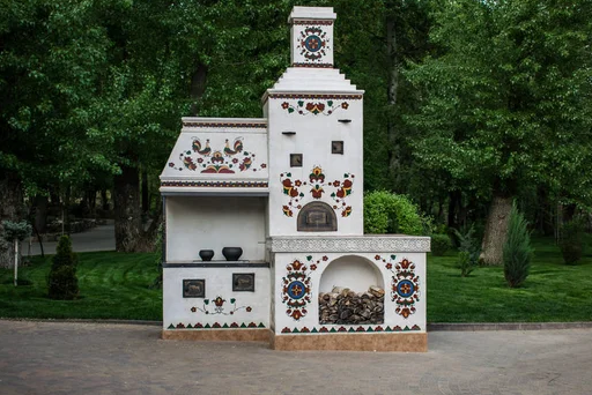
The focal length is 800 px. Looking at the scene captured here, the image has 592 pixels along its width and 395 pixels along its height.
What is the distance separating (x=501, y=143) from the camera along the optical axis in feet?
85.7

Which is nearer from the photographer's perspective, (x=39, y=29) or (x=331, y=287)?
(x=331, y=287)

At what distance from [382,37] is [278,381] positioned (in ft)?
105

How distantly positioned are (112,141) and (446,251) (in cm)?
1836

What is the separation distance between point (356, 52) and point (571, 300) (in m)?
17.8

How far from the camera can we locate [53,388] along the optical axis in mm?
9469

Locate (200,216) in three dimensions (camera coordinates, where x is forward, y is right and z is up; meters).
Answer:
(14.52, -1.73, -0.35)

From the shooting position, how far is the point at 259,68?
25.2 metres

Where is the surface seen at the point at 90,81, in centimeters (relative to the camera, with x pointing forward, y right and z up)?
(2164, -554, 314)

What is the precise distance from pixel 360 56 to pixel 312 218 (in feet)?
78.2

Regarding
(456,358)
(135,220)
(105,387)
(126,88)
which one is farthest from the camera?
(135,220)

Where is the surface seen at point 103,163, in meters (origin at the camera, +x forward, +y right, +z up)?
(21.68, -5.21, 0.92)

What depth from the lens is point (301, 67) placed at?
14457 millimetres

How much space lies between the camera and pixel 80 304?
58.0 feet

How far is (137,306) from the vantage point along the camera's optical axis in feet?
58.0

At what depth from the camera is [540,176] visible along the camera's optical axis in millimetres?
25653

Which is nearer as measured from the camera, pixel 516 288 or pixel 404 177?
pixel 516 288

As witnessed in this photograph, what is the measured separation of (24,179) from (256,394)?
14289mm

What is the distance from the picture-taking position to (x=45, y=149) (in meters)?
23.0

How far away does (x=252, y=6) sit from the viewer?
86.4 ft

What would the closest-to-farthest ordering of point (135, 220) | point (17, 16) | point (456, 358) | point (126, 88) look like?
point (456, 358)
point (17, 16)
point (126, 88)
point (135, 220)

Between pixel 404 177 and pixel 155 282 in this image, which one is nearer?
pixel 155 282

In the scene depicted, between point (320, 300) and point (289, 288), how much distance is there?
23.7 inches
